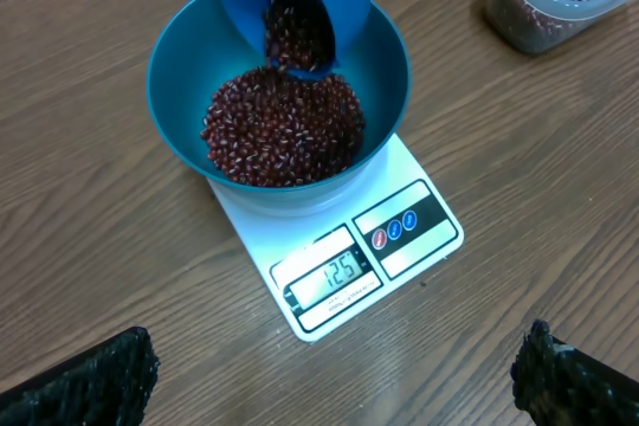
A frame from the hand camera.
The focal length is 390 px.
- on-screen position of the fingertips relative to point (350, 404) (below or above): Above
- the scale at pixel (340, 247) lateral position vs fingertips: Left: 0.3 centimetres
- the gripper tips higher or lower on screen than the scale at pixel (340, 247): Lower
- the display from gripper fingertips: 19.5 centimetres
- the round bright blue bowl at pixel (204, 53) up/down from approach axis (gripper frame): Up: 5.4 centimetres
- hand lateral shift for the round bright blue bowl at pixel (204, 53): Left: 10.3 centimetres
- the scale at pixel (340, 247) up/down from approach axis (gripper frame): Down: 8.0 centimetres
